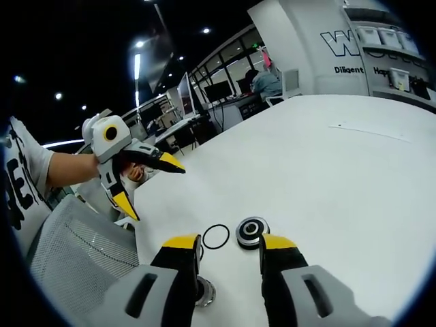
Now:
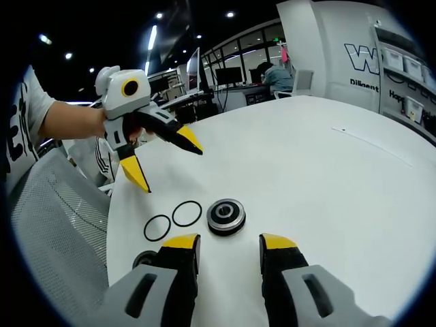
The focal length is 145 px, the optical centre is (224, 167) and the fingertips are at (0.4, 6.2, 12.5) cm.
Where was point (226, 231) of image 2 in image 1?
[254, 246]
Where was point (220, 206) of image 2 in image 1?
[246, 224]
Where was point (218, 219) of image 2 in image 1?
[246, 236]
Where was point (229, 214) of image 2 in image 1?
[256, 230]
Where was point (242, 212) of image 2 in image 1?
[266, 226]
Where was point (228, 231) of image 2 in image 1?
[256, 245]
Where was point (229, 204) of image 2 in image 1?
[254, 222]
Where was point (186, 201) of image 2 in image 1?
[213, 225]
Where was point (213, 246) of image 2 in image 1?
[246, 260]
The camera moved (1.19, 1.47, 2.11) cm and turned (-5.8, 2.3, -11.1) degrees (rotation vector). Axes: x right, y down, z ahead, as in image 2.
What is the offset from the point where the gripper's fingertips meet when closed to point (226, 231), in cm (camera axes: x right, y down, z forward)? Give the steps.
Same point in image 1: (254, 246)
Lens distortion: too large to triangulate
Depth by eye ≈ 13.6 cm
Right of the camera ≈ 0.2 cm
Down from the camera ≈ 6.5 cm
From the fingertips = (right, down, depth) - fingertips = (0.2, 6.5, 13.6) - (0.4, 6.2, 12.5) = (-0.2, 0.3, 1.1) cm
Between the fingers? maybe
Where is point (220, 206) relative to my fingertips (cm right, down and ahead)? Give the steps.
Same point in image 1: (246, 224)
Lens distortion: small
With the camera's turn undone = (246, 224) rotated by (5.8, -2.3, 11.1) degrees = (230, 210)
Parallax in x = 230 - 220 = 10 px
Pixels from centre = 230 - 224 = 6 px
Depth = (focal length * move right - pixels from centre * move ahead) / parallax = (145 * 1.19 - 6 * 2.11) / 10 = (172.55 - 12.66) / 10 = 159.89 / 10 = 16.0 cm
Right of the camera = (x - centre x) * depth / focal length = (220 - 224) * 16.0 / 145 = -0.4 cm
Down from the camera = (y - centre y) * depth / focal length = (206 - 167) * 16.0 / 145 = 4.3 cm
From the fingertips = (right, down, depth) - fingertips = (-0.4, 4.3, 16.0) - (0.4, 6.2, 12.5) = (-0.8, -1.9, 3.5) cm
Between the fingers? no
